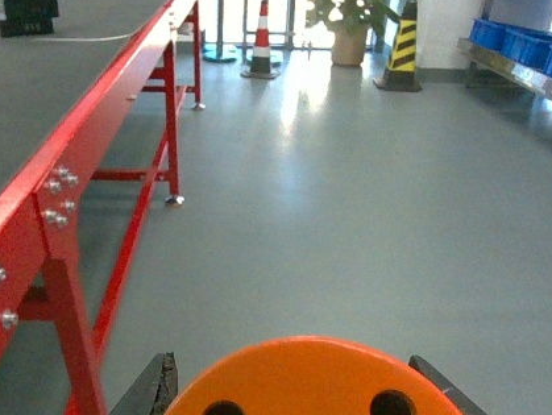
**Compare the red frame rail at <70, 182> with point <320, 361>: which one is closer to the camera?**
Point <320, 361>.

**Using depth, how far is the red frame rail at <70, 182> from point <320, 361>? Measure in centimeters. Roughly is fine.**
75 centimeters.

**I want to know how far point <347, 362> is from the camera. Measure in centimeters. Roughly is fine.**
7 centimeters.

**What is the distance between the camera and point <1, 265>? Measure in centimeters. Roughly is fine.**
51 centimeters.

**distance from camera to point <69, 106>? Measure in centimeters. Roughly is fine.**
90 centimeters.

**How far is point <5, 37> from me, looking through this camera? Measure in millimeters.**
1398 millimeters.

